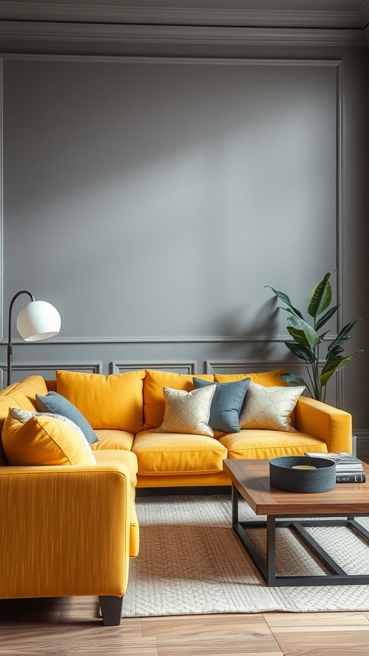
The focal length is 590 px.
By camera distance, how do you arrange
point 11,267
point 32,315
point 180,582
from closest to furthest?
1. point 180,582
2. point 32,315
3. point 11,267

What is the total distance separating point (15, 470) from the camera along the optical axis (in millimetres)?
2098

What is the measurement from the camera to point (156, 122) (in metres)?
4.62

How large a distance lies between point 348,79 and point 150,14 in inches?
65.7

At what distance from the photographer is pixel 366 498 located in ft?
8.05

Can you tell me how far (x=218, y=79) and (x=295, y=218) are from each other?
125cm

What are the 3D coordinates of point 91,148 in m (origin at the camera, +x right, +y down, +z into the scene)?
(-0.72, -1.40, 4.58)

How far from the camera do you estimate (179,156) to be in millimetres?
4633

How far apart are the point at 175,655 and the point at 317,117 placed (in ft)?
13.5

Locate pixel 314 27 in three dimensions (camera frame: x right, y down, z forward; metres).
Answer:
(1.04, -2.42, 4.73)

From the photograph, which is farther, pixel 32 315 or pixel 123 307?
pixel 123 307

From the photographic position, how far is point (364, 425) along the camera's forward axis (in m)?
4.80

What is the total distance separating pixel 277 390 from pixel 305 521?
0.99 metres

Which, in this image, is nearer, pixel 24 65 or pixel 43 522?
pixel 43 522

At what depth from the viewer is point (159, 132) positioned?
462cm

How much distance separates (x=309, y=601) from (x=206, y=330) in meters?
2.60

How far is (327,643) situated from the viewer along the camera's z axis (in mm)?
1986

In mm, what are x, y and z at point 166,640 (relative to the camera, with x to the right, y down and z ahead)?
(-61, 1079, 2029)

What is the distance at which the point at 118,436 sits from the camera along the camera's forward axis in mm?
3715

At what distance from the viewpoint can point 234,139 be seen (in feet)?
15.3

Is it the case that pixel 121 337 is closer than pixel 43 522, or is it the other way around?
pixel 43 522

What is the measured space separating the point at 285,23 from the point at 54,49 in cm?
183

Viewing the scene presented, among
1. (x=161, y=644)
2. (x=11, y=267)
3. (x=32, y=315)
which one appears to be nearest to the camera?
(x=161, y=644)
